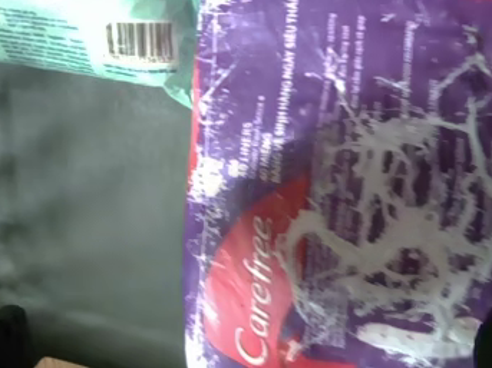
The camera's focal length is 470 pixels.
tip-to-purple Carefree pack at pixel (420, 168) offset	4.6cm to the right; 1.7cm up; 4.2cm forward
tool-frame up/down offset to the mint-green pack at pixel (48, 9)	5.1cm up
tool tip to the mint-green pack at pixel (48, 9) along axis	9.6cm
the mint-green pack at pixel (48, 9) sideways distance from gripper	7.0cm to the left
